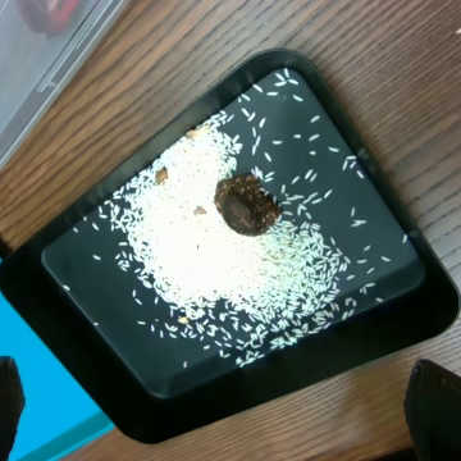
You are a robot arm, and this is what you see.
Q: tool tip to the black tray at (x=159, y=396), distance please
Give it in centimeters.
A: 29.2 centimetres
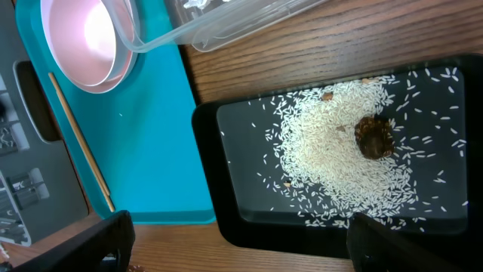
Q: tool tip to the chopstick, distance please
Give it in centimeters.
A: 44.8 centimetres
